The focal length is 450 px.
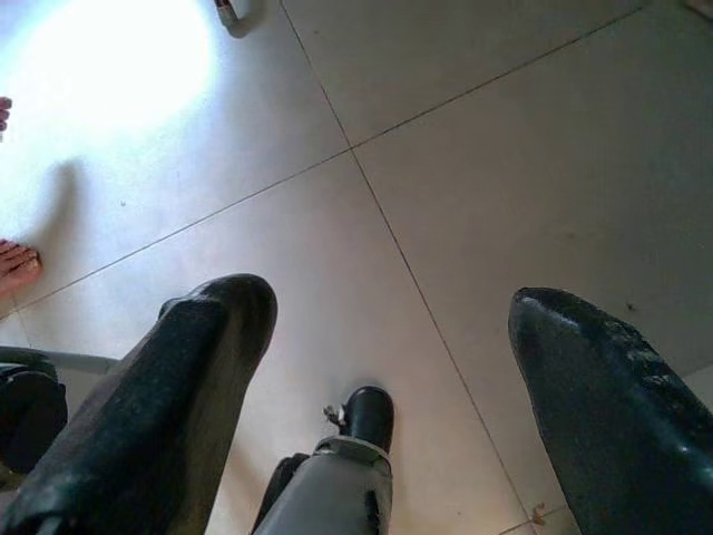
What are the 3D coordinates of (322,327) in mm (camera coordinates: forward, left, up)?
(647, 48, -94)

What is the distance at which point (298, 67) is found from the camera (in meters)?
0.68

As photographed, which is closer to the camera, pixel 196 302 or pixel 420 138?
pixel 196 302

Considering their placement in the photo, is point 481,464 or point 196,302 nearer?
point 196,302

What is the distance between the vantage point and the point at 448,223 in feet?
2.08

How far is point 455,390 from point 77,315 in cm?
58.1

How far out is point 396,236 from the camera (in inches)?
25.33

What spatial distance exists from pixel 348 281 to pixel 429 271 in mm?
116

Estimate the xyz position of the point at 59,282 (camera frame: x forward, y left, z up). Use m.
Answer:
(0.701, 0.462, -0.032)

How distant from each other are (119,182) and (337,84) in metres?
0.37

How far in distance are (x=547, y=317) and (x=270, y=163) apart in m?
0.63

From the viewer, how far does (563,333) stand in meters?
0.08

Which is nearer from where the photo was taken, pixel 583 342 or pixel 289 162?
pixel 583 342

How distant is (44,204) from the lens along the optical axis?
2.333 ft

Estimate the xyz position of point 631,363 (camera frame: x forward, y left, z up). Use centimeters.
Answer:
(6.5, -4.0, -1.5)

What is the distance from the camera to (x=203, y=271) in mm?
678

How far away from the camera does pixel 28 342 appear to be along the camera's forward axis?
2.285ft

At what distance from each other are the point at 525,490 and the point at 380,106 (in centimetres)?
57.8

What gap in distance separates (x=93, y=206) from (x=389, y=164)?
0.47 metres

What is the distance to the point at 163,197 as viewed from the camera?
0.69 metres

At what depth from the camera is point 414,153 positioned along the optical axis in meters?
0.65
